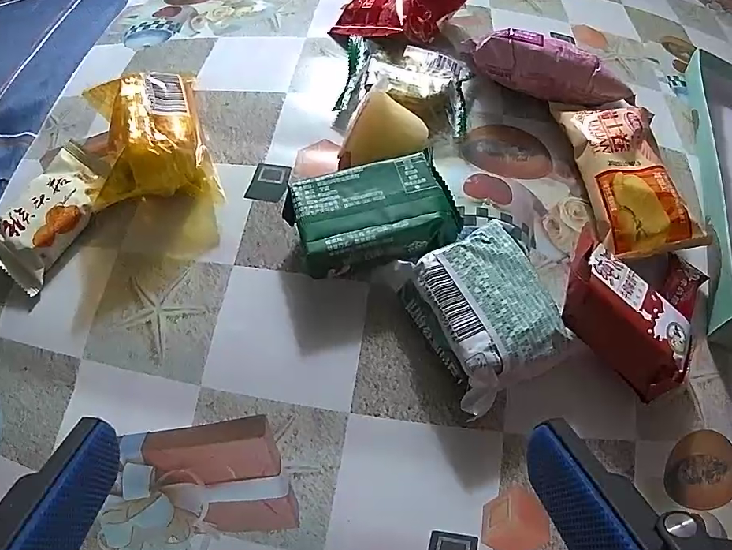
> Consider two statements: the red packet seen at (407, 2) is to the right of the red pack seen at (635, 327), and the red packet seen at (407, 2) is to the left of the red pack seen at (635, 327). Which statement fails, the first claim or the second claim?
the first claim
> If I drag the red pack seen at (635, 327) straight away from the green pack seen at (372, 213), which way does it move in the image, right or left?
right
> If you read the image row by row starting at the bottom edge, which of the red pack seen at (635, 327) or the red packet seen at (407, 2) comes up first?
the red pack
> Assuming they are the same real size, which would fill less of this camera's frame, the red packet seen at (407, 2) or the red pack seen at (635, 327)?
the red packet
